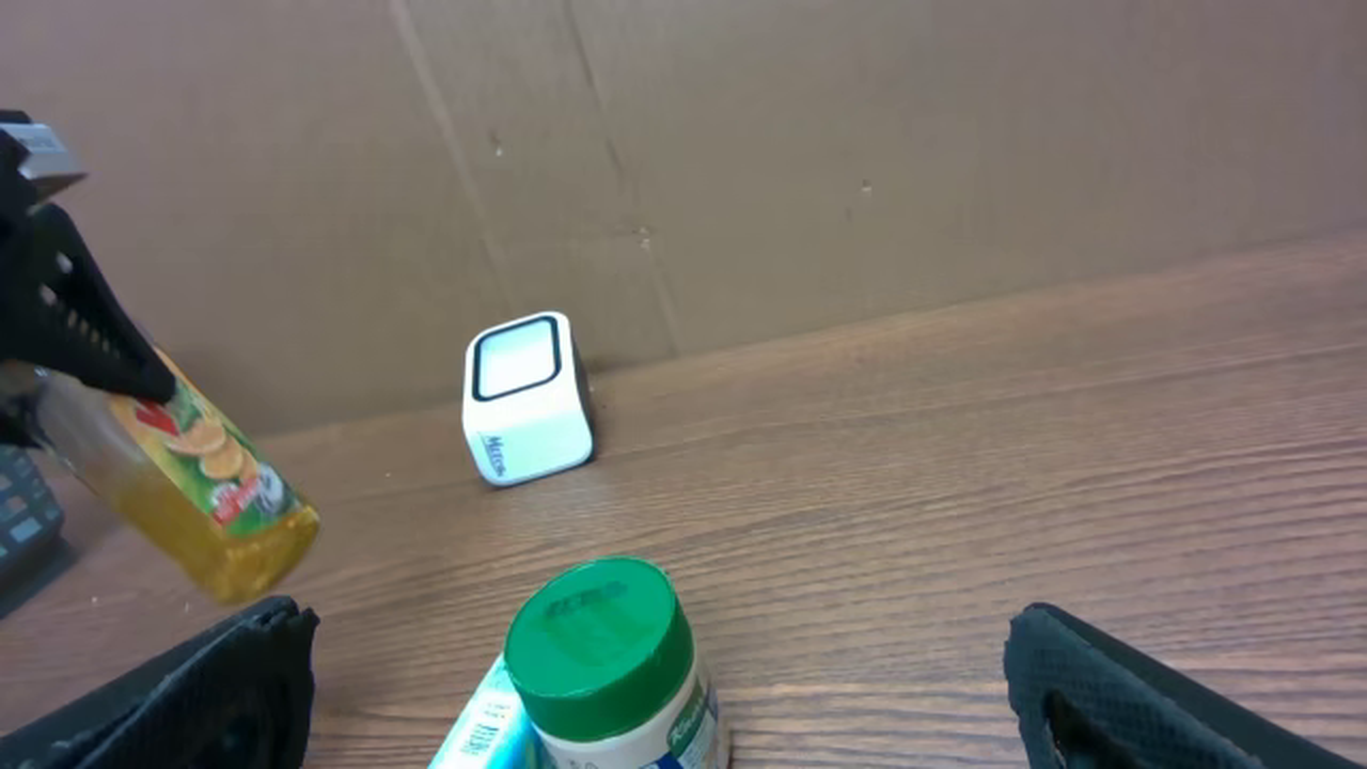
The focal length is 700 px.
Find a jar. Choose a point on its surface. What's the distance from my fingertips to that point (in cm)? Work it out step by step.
Where the fingertips would meet: at (676, 636), depth ≈ 9.5 cm
Jar: at (601, 652), depth ≈ 23.7 cm
Ahead = object depth − fingertip depth = 23.7 − 9.5 = 14.2 cm
Right of the fingertips ≈ -2.6 cm
Down from the fingertips ≈ 5.8 cm
Distance = √(ahead² + right² + down²) = √(14.2² + (-2.6)² + 5.8²) = 15.6 cm
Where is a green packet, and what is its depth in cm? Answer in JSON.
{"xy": [492, 738], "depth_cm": 26.1}
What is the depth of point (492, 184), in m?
0.615
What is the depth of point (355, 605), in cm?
44.8
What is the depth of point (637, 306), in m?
0.648
